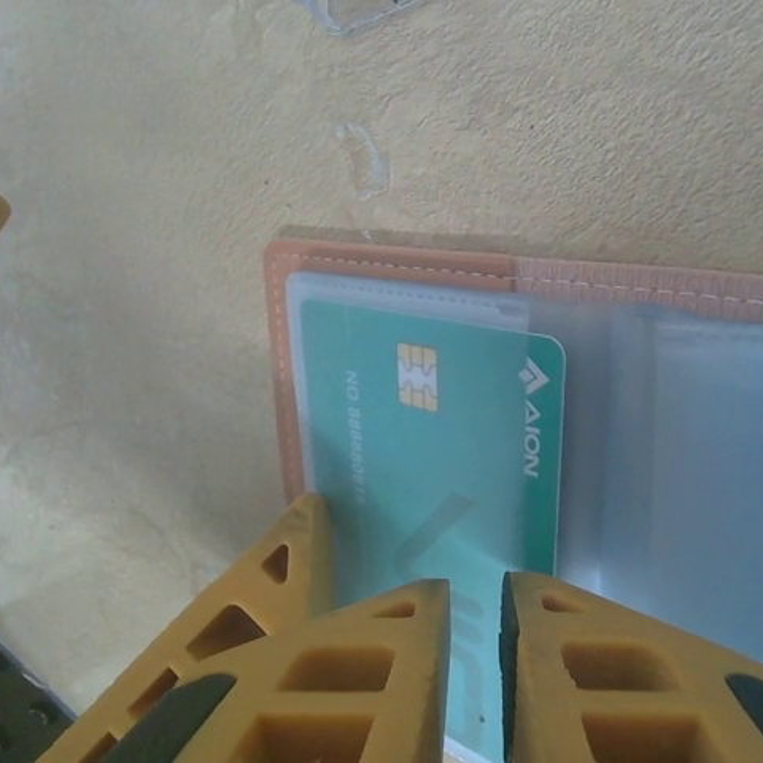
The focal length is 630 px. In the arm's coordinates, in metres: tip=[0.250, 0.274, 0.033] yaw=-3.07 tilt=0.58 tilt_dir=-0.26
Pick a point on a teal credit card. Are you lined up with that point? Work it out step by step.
Teal credit card: at (447, 453)
Where the gripper would land: (518, 566)
Gap right in the picture ≈ -0.014 m
Gap up in the picture ≈ 0.017 m
Picture right, in the arm's axes = (cos(yaw), sin(yaw)) = (cos(-3.07), sin(-3.07)) = (-0.997, -0.072)
Picture up, in the arm's axes = (-sin(yaw), cos(yaw)) = (0.072, -0.997)
Move = gap right × picture right + gap up × picture up = -0.014 × (-0.997, -0.072) + 0.017 × (0.072, -0.997) = (0.015, -0.016) m
Goal = tip + move = (0.250, 0.274) + (0.015, -0.016) = (0.265, 0.258) m
Distance to move = √(0.015² + (-0.016)²) = 0.022 m
Lined up (within 0.02 m)? 0.022 ≥ 0.02, so no
